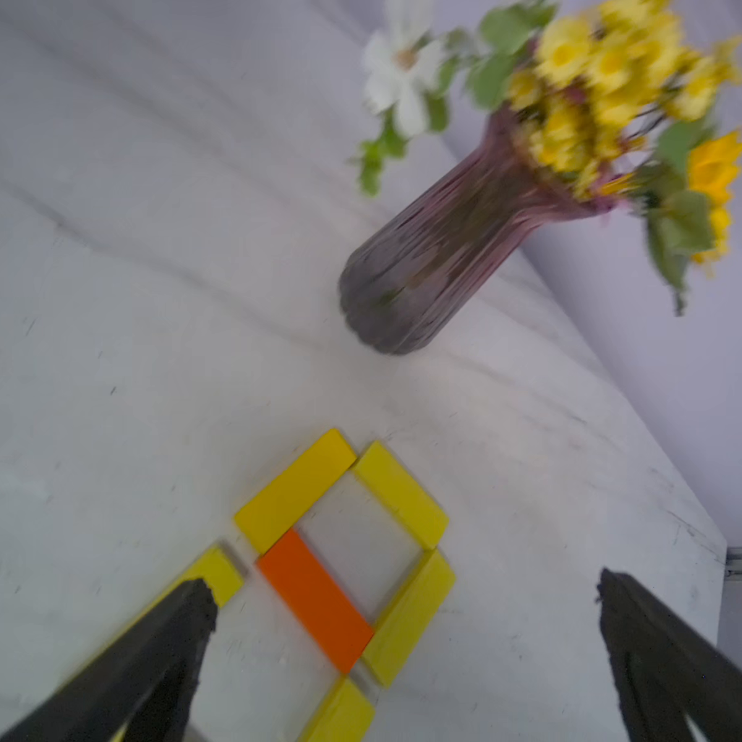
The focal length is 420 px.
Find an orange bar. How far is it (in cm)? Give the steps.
Pixel: (315, 600)
Edge pixels: (274, 545), (359, 654)
Apparent size = √((359 − 274)² + (654 − 545)²) = 138 px
Actual size ≈ 8.9 cm
Distance = focal length × actual size / apparent size = 420 × 8.9 / 138 = 27.1 cm
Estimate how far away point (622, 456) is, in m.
0.559
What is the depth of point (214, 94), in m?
0.399
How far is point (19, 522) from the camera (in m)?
0.224
